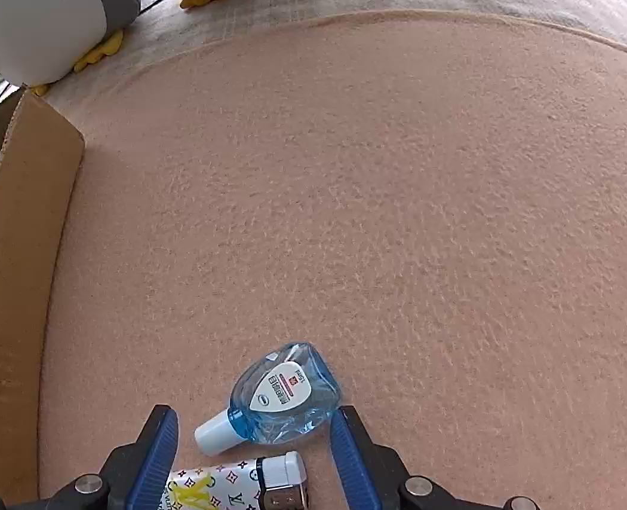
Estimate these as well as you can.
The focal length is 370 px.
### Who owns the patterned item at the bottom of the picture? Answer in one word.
Unknown

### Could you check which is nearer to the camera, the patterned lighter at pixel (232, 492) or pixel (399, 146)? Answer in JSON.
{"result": "patterned lighter at pixel (232, 492)"}

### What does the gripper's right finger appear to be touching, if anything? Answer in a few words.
A small clear blue bottle

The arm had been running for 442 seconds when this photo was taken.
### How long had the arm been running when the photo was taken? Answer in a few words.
442 seconds

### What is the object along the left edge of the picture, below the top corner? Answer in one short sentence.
It is a brown cardboard box.

